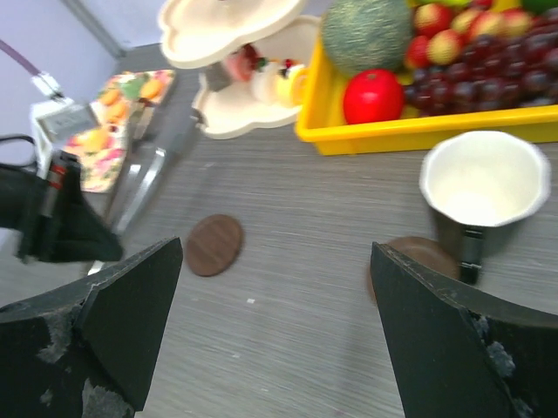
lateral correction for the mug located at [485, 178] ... right
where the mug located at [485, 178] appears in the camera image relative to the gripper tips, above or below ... above
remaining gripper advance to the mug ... 11 cm
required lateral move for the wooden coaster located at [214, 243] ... left
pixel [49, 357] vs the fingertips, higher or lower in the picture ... lower
